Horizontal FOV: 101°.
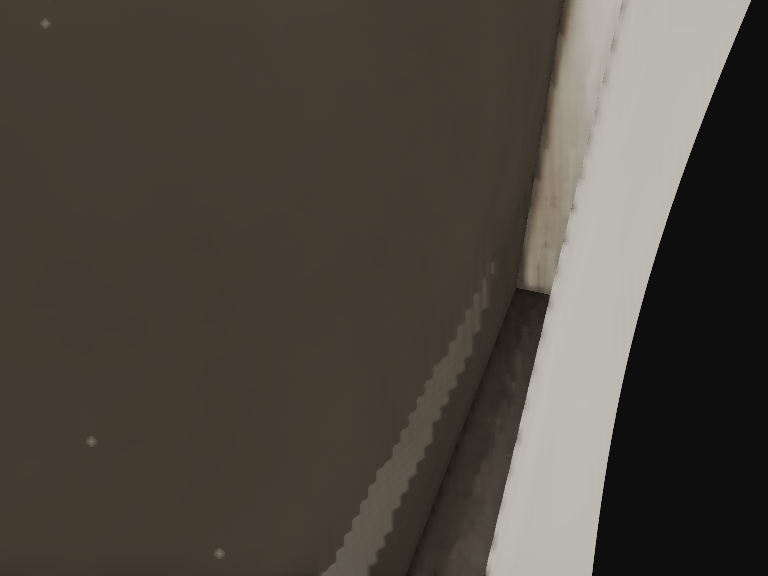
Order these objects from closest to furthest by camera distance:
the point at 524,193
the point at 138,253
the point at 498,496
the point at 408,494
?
the point at 138,253
the point at 408,494
the point at 498,496
the point at 524,193

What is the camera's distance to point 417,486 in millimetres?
411

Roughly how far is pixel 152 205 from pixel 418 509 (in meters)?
0.505

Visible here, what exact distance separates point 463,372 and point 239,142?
497mm

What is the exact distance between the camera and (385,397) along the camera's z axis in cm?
25.3

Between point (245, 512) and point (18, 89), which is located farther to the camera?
point (245, 512)

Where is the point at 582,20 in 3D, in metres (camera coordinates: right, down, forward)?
(0.395, -0.533, 0.628)

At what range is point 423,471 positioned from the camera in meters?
0.423

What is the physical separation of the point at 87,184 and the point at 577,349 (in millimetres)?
101

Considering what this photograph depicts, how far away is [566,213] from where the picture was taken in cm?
82.8

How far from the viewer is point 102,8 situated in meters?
0.068

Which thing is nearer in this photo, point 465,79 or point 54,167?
point 54,167

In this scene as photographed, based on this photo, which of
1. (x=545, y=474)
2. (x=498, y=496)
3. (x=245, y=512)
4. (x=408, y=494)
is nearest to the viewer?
(x=545, y=474)

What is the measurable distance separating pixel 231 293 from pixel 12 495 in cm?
6.7

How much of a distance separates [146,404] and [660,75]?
0.411 ft

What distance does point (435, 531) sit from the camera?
506 mm

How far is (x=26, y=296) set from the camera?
0.067 meters

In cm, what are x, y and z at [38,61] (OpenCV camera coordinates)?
(-6.8, -4.4, 6.2)

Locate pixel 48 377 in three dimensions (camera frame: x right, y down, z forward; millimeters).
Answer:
(-77, 21, 73)

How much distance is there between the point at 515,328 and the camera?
2.841ft

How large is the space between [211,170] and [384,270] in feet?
0.409

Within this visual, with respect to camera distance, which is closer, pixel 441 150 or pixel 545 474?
pixel 545 474

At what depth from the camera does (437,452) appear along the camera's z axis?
47.7 cm
